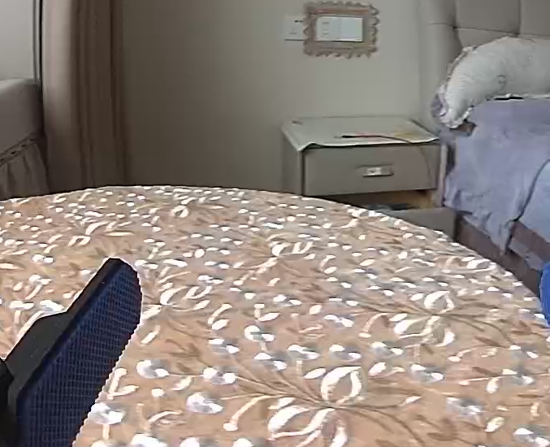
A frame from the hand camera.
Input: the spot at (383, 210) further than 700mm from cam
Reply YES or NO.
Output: YES
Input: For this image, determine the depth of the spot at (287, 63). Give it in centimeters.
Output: ~169.0cm
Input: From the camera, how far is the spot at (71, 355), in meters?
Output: ~0.090m
